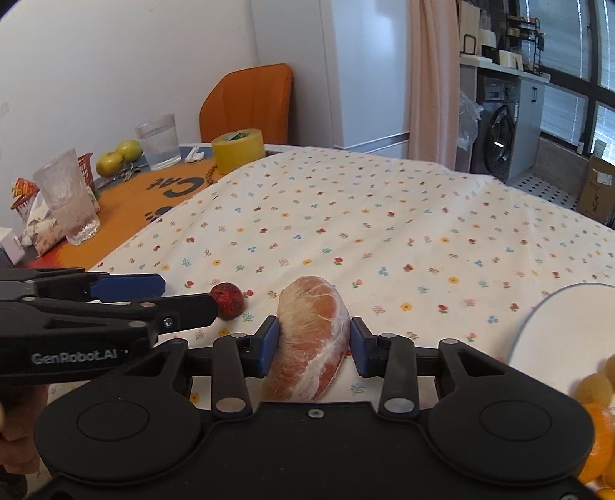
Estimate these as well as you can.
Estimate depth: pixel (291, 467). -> Around 4.0 centimeters.
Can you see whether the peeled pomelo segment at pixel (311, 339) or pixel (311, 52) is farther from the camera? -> Pixel (311, 52).
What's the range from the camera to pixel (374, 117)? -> Around 86.8 centimeters.
